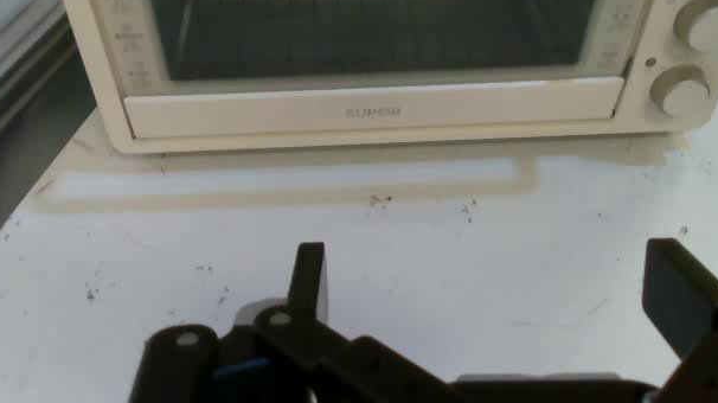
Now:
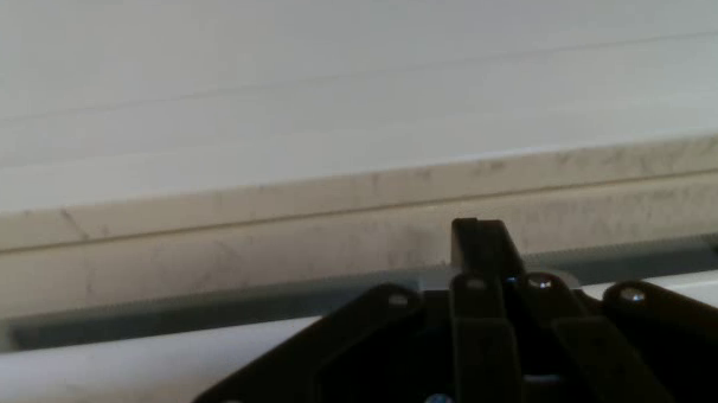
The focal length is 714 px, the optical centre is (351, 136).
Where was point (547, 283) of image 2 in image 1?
on the gripper
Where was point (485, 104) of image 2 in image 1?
out of view
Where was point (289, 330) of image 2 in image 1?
out of view
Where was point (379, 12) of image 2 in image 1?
out of view
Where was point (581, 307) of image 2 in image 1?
on the gripper
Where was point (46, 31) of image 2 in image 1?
out of view
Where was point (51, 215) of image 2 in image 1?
out of view
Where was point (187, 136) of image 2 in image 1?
out of view
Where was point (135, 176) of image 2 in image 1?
out of view
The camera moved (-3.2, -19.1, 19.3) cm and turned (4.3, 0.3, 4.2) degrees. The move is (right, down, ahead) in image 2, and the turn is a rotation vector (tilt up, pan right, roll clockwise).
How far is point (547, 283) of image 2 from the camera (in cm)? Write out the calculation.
Match in image 1: it moves with the camera, so can't triangulate
Depth by eye ≈ 14.1 cm
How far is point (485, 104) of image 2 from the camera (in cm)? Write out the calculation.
Match in image 1: out of view, so can't triangulate
Depth by eye ≈ 25.1 cm
